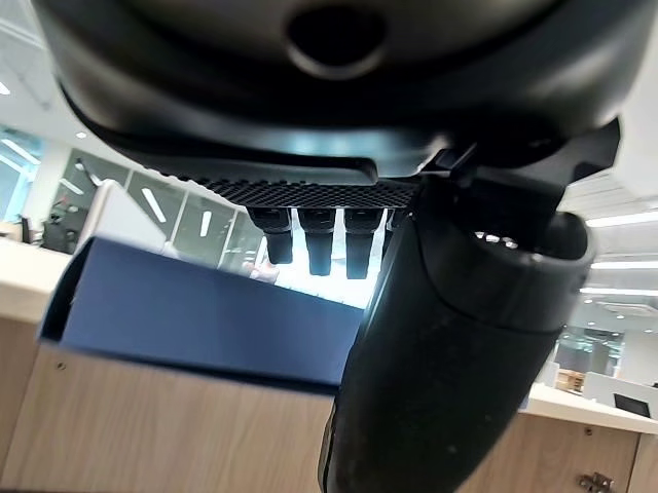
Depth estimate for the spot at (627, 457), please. Approximately 508 millimeters
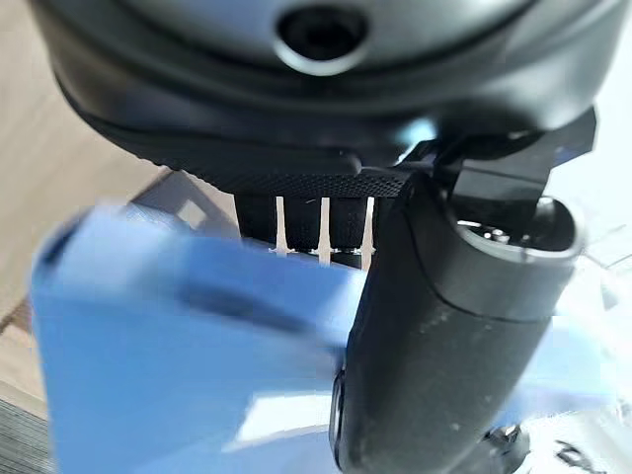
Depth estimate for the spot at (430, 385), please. Approximately 63 millimeters
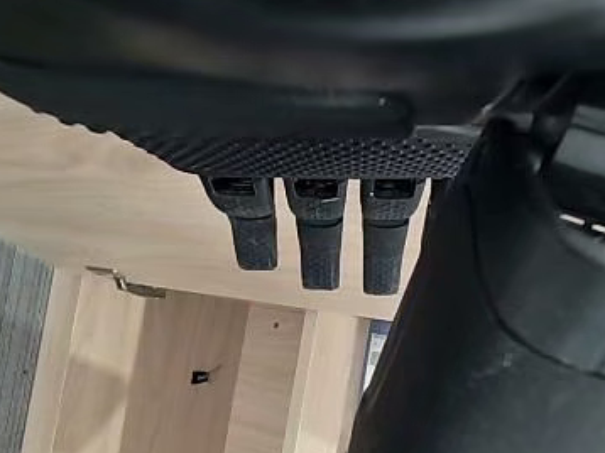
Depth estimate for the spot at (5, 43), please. Approximately 59 millimeters
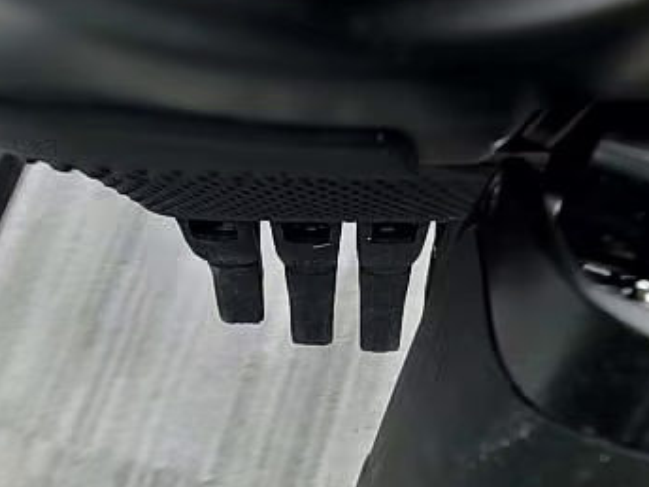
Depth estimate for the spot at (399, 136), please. Approximately 61 millimeters
